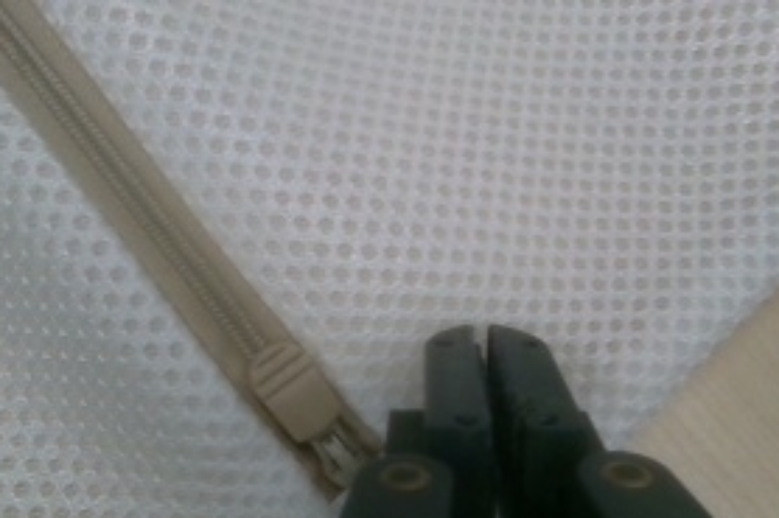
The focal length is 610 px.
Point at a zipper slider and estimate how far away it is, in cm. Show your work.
Pixel: (295, 393)
Opposite edges: (285, 431), (337, 393)
Span in the image = sqrt((337 - 285)**2 + (431 - 393)**2) = 64 px
True span ~ 1.0 cm
Depth = focal length * true span / span in the image = 610 * 1.0 / 64 = 9.5 cm
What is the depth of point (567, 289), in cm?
9.9
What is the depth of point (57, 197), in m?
0.097
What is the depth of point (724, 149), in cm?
12.0
